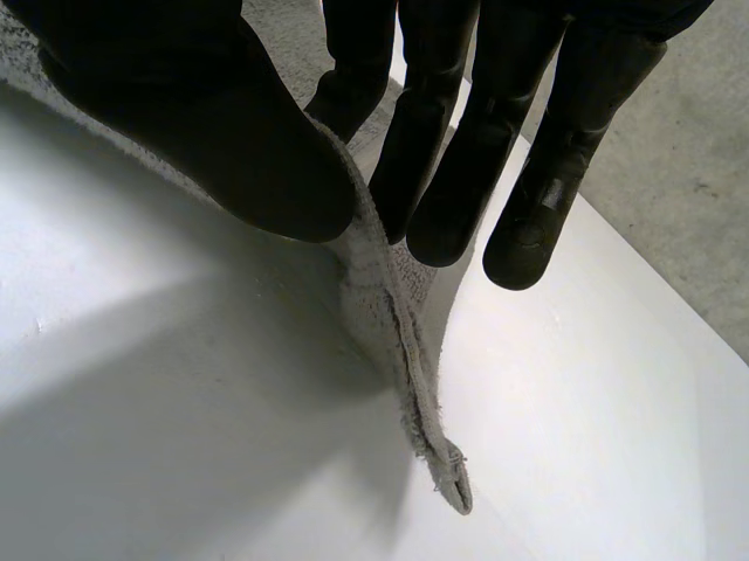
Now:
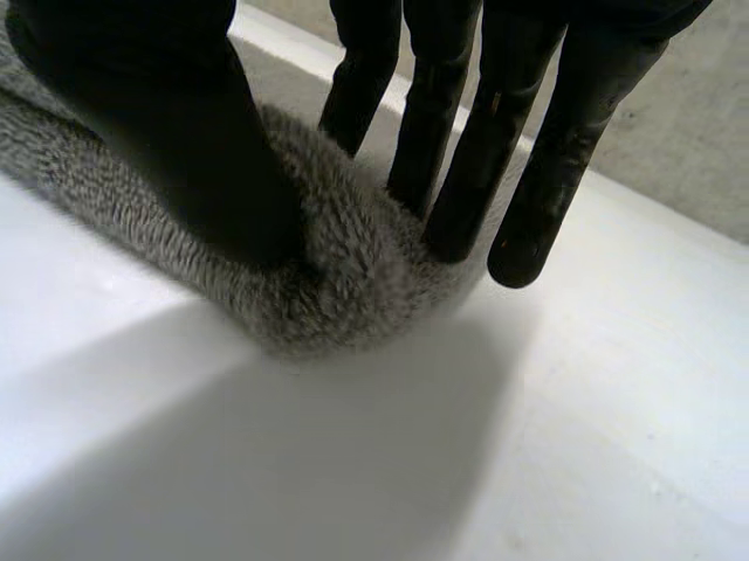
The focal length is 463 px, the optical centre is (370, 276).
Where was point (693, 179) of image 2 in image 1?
[600, 167]
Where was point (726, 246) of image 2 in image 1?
[601, 231]
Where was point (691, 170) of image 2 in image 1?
[600, 158]
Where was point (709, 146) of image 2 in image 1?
[621, 142]
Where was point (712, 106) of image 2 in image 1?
[633, 106]
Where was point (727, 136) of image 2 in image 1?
[636, 136]
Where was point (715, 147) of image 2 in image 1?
[625, 144]
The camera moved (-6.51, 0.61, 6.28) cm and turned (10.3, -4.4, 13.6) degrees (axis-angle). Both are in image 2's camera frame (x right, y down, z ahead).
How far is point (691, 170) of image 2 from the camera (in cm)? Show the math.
In image 1: (600, 158)
Lens distortion: small
With the camera's turn undone = (600, 158) rotated by (-10.3, 4.4, -13.6) degrees = (611, 186)
Parallax in x = 611 - 691 = -80 px
Pixels from centre = 611 - 370 = 241 px
Depth = (focal length · move right - pixels from centre · move ahead) / parallax = (463 · (-6.51) - 241 · 6.28) / (-80) = (-3014.13 - 1513.48) / (-80) = -4527.61 / (-80) = 56.6 cm
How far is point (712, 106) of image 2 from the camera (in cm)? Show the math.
In image 1: (633, 106)
Lens distortion: small
With the camera's turn undone = (633, 106) rotated by (-10.3, 4.4, -13.6) degrees = (626, 131)
Parallax in x = 626 - 712 = -86 px
Pixels from centre = 626 - 370 = 256 px
Depth = (focal length · move right - pixels from centre · move ahead) / parallax = (463 · (-6.51) - 256 · 6.28) / (-86) = (-3014.13 - 1607.68) / (-86) = -4621.81 / (-86) = 53.7 cm
